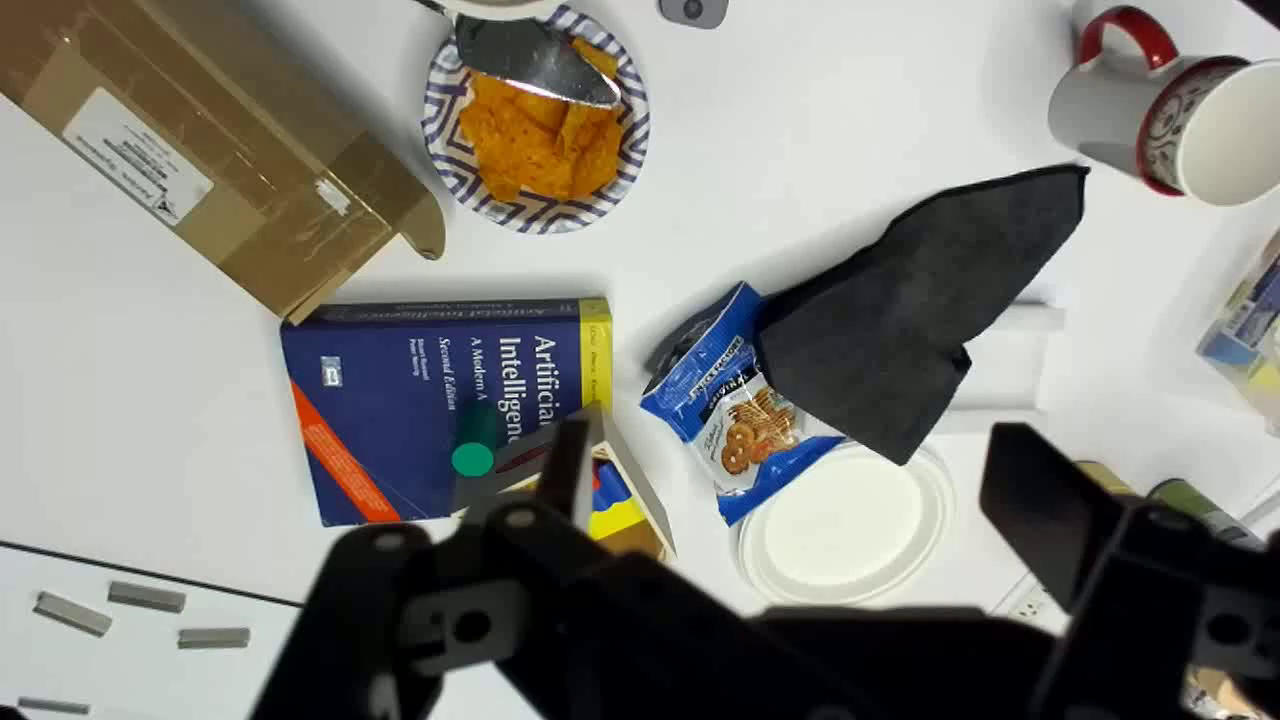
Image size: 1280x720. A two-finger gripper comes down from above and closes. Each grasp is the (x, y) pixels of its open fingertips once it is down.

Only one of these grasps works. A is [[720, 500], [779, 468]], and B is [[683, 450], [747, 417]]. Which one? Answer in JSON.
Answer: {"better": "B", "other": "slips"}

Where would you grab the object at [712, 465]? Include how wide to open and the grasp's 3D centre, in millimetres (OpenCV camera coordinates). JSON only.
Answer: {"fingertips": [[689, 472], [758, 426]], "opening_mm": 75, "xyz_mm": [69, 76, 644]}

